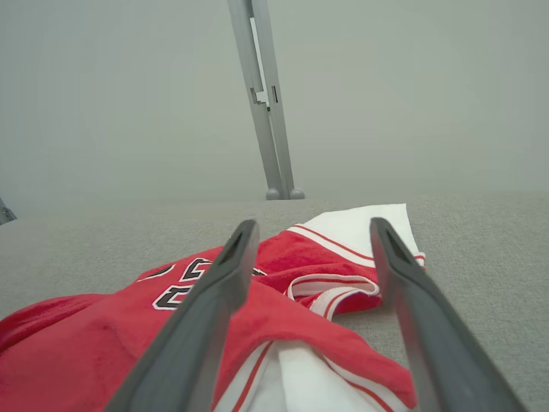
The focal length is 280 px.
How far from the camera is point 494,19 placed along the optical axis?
0.473m

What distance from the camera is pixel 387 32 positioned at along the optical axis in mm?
530

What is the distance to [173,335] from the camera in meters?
0.067

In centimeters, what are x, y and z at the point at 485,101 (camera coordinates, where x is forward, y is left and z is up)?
(54.4, -44.6, 22.2)

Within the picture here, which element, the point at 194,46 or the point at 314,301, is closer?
the point at 314,301

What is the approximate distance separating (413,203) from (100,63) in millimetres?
791

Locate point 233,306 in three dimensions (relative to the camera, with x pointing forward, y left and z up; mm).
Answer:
(86, 12, -30)

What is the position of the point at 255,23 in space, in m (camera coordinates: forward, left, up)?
(0.588, 0.039, 0.383)

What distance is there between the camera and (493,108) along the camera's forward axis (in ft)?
1.793

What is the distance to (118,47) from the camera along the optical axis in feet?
2.267

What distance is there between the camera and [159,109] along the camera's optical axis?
0.747 metres

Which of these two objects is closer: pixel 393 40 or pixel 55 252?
pixel 55 252

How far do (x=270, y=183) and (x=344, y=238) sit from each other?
0.500 metres

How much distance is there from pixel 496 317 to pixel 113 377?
30.3 centimetres

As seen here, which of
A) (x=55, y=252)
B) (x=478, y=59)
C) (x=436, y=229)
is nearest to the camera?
(x=436, y=229)

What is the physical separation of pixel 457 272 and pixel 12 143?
3.986 ft

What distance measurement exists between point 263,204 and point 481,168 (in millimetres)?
538

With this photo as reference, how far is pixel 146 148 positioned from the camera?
0.819 meters

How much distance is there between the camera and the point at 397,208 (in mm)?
317

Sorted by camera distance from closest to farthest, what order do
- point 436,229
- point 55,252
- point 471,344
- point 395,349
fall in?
point 471,344
point 395,349
point 436,229
point 55,252

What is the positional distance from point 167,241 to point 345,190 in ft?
1.568

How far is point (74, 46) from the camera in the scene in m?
0.715
